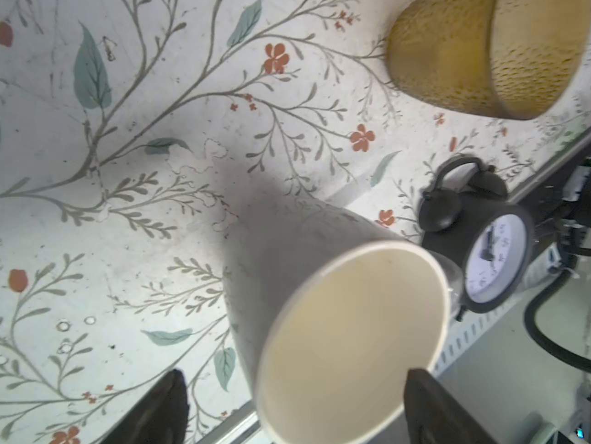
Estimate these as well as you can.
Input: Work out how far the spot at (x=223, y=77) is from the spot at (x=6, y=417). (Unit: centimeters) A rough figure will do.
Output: approximately 20 cm
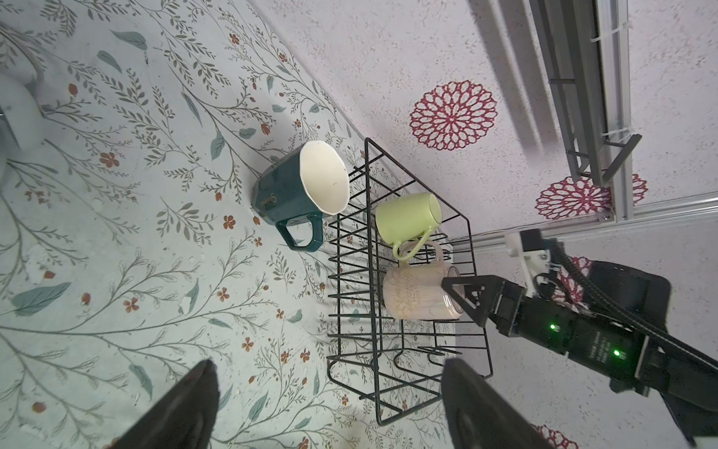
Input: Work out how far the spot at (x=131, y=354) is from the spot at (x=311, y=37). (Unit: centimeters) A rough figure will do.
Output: approximately 52 cm
